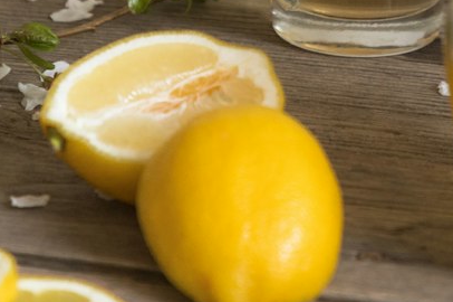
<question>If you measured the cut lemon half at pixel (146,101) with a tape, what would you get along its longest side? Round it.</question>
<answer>3 in</answer>
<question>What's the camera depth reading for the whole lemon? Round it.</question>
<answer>24 in</answer>
